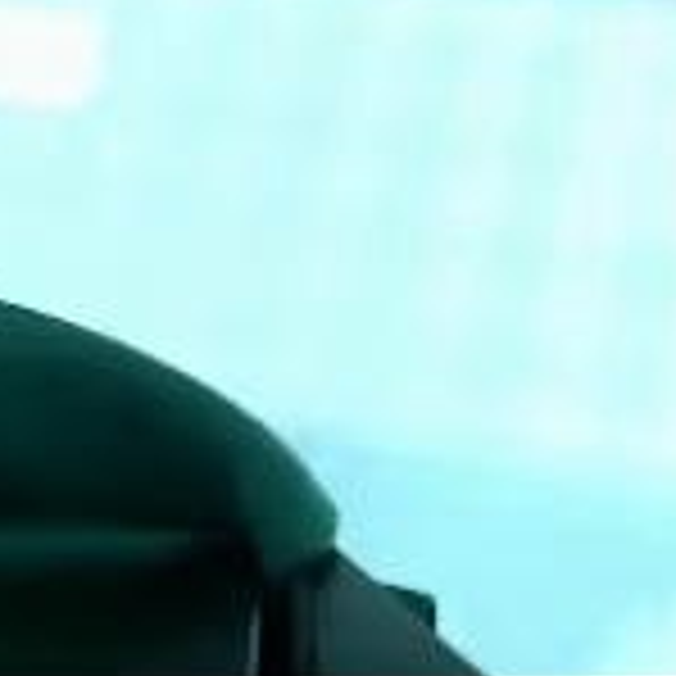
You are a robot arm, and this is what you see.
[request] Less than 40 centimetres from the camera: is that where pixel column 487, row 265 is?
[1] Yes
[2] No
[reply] 2
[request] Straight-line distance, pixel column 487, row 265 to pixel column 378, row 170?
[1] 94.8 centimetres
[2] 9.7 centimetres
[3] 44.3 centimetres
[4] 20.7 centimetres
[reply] 2
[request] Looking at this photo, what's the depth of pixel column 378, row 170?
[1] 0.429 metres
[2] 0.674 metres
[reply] 2
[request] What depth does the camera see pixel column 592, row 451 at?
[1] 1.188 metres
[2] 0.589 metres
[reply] 2
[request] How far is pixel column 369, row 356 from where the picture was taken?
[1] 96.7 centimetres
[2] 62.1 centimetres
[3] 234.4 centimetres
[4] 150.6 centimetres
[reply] 2
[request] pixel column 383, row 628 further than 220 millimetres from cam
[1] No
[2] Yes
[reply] 1
